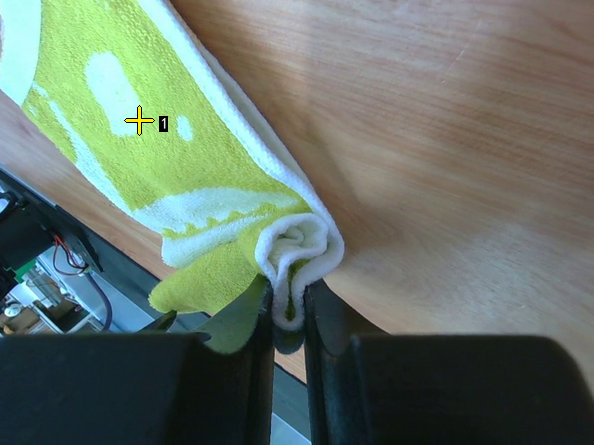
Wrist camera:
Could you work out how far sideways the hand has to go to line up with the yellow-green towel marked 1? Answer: left by 6.0 centimetres
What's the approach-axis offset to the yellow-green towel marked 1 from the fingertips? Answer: 4.0 centimetres
